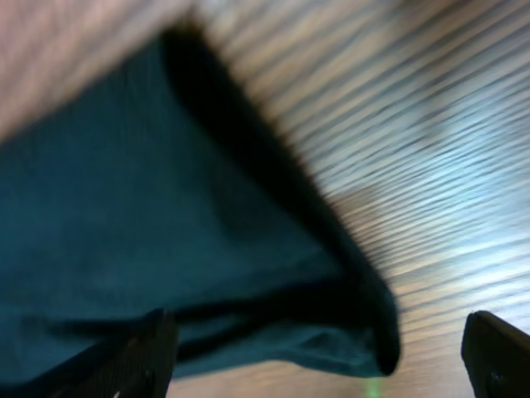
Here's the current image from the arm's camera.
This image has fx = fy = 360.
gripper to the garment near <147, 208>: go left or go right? left
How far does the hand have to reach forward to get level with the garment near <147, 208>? 62 mm
